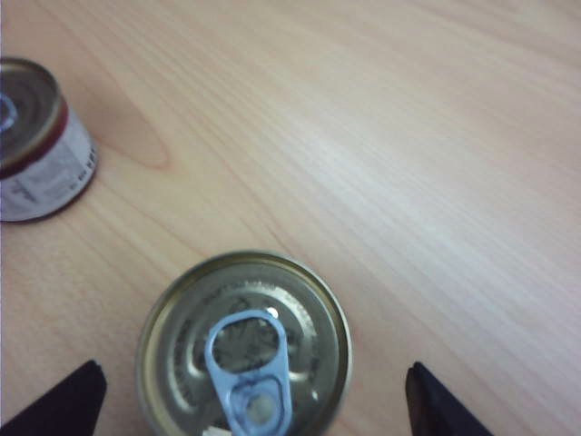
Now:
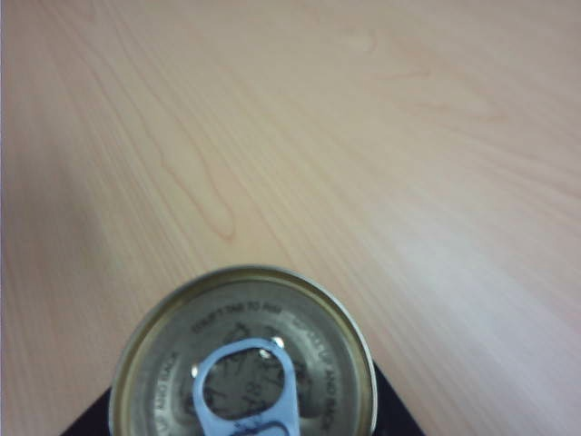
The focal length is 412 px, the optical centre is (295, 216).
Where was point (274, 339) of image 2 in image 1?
moved
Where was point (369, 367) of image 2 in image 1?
on the gripper
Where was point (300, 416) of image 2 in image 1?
moved
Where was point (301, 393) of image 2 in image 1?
moved
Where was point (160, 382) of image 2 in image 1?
moved
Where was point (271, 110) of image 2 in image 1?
out of view
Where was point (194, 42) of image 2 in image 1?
out of view
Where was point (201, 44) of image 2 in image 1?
out of view
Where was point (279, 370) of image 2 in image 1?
moved
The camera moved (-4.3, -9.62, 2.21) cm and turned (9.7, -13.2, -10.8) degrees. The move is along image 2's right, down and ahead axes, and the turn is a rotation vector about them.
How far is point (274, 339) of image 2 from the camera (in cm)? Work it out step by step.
Match in image 1: it moved, so can't triangulate
Estimated depth ≈ 9.4 cm
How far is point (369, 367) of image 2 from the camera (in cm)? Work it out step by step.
Match in image 1: it moves with the camera, so can't triangulate
Estimated depth ≈ 9.1 cm
